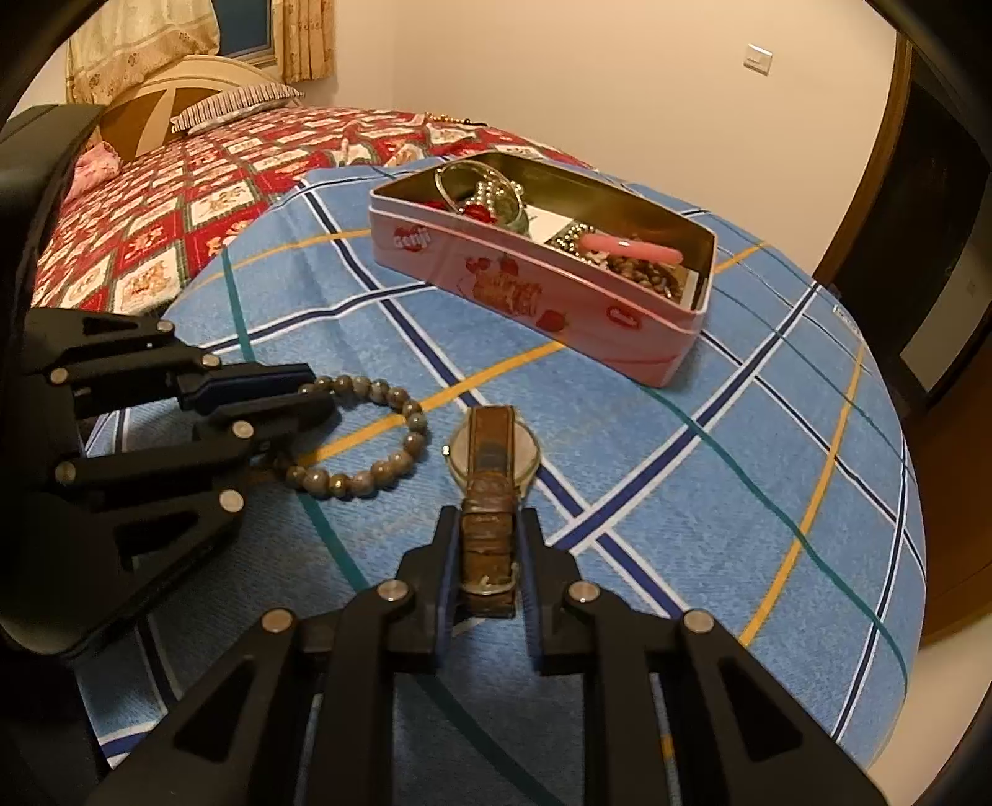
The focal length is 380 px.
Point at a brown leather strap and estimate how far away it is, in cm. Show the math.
Pixel: (487, 472)
Endpoints: (462, 511), (514, 511)
Apparent span = 514 - 462 = 52 px
True span ≈ 1.6 cm
Depth = focal length · true span / apparent span = 380 · 1.6 / 52 = 11.7 cm
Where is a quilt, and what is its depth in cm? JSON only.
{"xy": [413, 151], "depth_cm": 36.8}
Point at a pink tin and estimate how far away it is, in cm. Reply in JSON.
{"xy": [534, 292], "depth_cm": 17.7}
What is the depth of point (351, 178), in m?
0.26
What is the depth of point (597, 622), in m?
0.07
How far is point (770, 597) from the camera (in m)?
0.11
